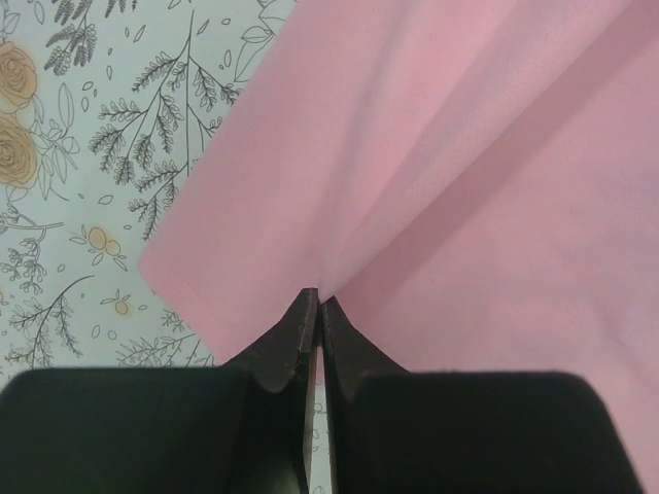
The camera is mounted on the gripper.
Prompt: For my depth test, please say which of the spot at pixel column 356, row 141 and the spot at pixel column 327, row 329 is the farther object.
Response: The spot at pixel column 356, row 141, I'd say.

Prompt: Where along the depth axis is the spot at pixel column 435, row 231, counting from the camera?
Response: Roughly 176 millimeters.

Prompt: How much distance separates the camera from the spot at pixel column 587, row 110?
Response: Approximately 149 millimeters.

